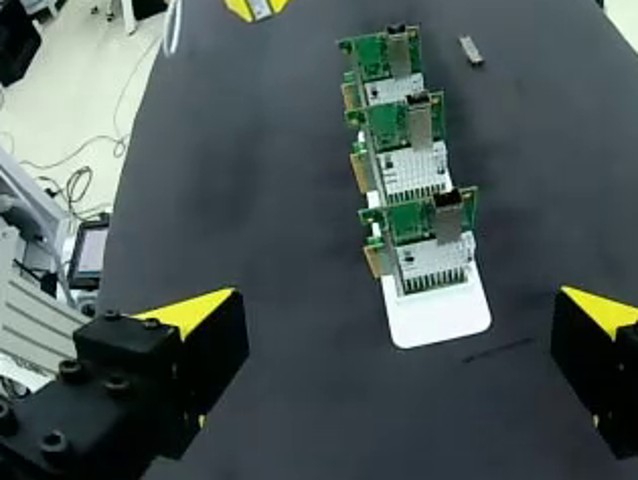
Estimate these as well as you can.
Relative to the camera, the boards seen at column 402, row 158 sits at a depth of 30 centimeters.
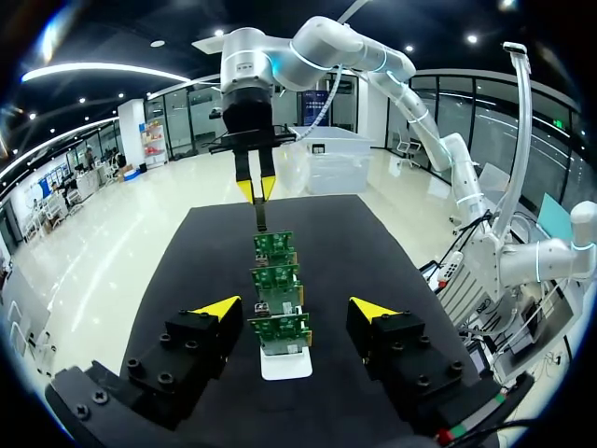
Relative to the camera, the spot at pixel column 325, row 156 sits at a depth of 227 centimeters.
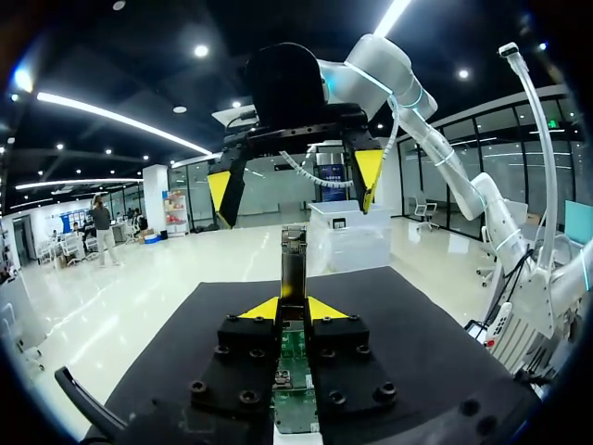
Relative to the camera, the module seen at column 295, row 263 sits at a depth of 12 centimeters.
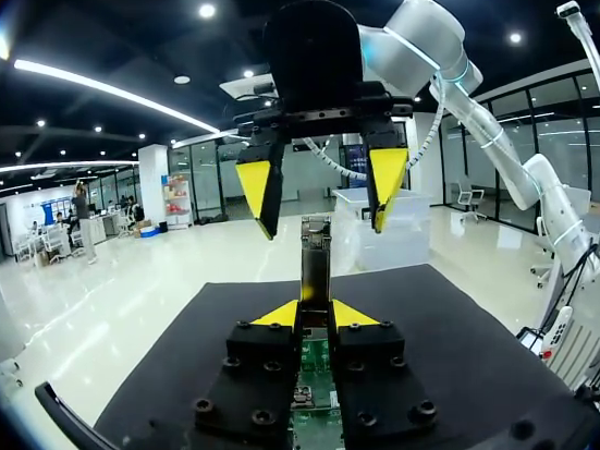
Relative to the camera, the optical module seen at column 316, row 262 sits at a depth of 12 centimeters.
